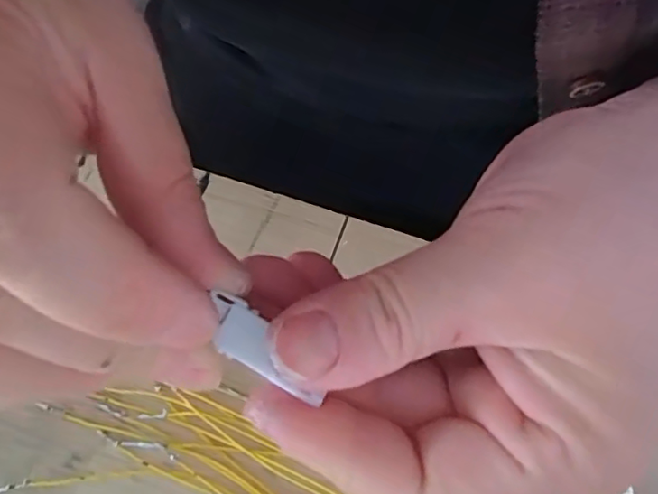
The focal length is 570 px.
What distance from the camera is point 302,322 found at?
113 millimetres

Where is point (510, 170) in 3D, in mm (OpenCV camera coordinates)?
(38, -16, 121)

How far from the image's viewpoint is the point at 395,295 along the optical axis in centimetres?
11.1

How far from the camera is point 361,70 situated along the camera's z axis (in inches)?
9.41

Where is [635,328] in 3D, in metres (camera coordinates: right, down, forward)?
(0.056, 0.015, 0.104)

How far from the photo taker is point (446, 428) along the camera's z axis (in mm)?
116

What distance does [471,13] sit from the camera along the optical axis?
0.18 m

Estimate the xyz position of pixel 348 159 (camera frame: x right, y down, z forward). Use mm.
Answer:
(12, -52, 336)

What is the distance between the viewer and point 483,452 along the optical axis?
111mm

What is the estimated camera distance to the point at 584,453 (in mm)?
107

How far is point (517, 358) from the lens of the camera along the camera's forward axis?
0.11m

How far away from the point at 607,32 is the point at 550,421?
120 mm

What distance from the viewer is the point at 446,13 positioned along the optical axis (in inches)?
7.25
